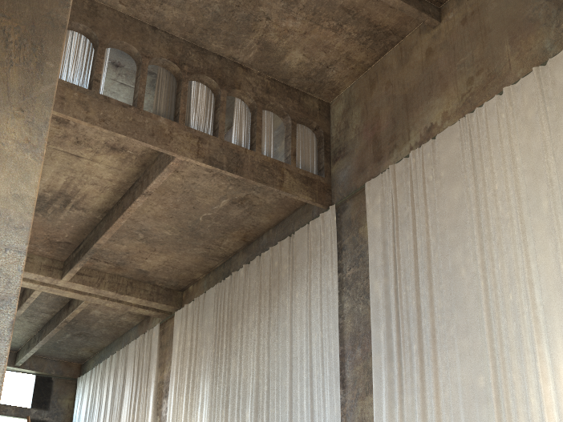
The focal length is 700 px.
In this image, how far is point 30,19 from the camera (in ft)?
14.5

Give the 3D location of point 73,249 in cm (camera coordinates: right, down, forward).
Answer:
(-548, 101, 1836)

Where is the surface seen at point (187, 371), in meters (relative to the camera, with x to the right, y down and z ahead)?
(-2.52, 4.31, 18.49)

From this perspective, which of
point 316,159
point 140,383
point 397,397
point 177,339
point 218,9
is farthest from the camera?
point 140,383

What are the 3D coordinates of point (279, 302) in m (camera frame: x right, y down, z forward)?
(-0.04, 2.04, 15.58)

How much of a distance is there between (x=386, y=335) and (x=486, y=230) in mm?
2595

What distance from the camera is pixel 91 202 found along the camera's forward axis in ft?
53.2

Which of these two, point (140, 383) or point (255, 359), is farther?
point (140, 383)

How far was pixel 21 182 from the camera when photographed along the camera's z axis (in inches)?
155

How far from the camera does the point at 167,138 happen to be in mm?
13461

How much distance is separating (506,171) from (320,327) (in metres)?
4.88

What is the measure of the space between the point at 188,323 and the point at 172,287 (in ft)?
5.10

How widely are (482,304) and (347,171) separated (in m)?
5.33

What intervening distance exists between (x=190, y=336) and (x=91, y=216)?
4457 mm

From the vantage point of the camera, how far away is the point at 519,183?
10.8 meters

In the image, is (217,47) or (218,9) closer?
(218,9)

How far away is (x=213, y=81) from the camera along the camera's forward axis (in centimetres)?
1478

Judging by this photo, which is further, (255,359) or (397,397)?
(255,359)

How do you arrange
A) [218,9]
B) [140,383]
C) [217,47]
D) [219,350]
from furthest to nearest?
[140,383] > [219,350] > [217,47] > [218,9]

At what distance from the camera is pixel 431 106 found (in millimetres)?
13336

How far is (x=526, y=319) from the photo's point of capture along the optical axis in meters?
9.85

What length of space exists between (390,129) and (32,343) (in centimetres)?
1620

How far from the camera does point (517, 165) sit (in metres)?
10.9
